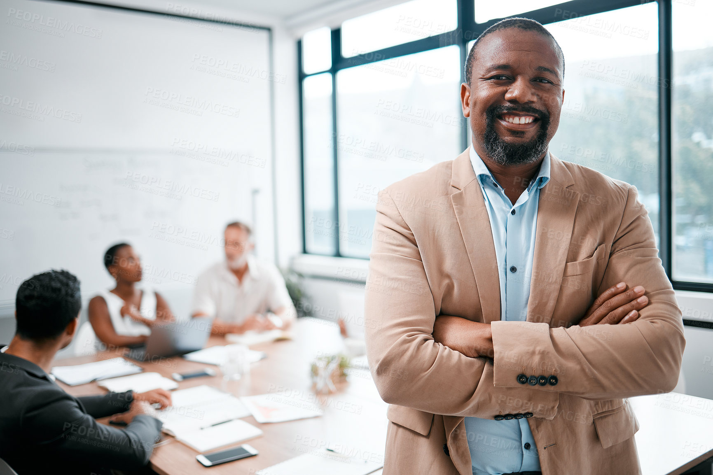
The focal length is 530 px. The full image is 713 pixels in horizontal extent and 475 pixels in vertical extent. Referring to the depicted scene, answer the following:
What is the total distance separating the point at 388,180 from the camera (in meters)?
5.34

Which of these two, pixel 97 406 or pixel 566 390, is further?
pixel 97 406

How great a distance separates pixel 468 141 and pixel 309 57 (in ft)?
7.88

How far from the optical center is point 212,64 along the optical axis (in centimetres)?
538

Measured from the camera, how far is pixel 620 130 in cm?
369

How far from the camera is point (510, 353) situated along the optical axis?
3.76 feet

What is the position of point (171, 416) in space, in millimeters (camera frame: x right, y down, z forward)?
(-753, 731, 2160)

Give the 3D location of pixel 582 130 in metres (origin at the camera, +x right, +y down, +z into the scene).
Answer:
(1.65, -0.78, 3.86)

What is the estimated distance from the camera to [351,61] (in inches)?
216

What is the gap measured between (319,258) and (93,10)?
3.16 meters

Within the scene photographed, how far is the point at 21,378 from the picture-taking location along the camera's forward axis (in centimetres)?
169

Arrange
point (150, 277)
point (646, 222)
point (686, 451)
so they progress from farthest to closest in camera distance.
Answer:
1. point (150, 277)
2. point (686, 451)
3. point (646, 222)

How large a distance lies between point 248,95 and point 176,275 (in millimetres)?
2037

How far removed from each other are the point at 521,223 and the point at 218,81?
4728 millimetres

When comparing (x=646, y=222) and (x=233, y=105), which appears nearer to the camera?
(x=646, y=222)

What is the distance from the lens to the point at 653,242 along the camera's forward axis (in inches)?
52.8

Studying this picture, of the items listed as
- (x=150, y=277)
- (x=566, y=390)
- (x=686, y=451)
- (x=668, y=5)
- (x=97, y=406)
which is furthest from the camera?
(x=150, y=277)

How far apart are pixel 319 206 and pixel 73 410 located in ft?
14.6

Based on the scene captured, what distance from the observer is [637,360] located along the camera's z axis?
3.87 ft

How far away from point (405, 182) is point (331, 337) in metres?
2.22

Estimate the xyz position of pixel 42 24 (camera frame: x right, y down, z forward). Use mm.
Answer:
(-2616, -1780, 4410)

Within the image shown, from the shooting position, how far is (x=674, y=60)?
337 cm
